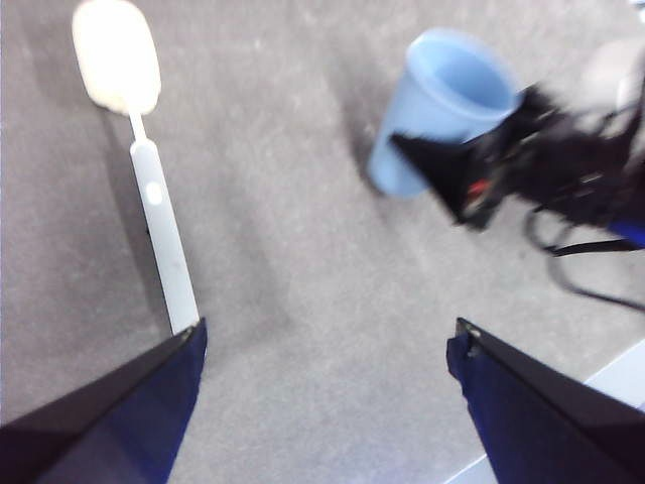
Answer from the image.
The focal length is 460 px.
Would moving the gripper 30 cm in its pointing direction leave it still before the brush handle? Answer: No.
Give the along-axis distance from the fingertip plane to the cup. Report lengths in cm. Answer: 22.3
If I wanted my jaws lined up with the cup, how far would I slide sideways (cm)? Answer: 7.7 right
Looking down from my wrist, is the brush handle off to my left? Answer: Yes.
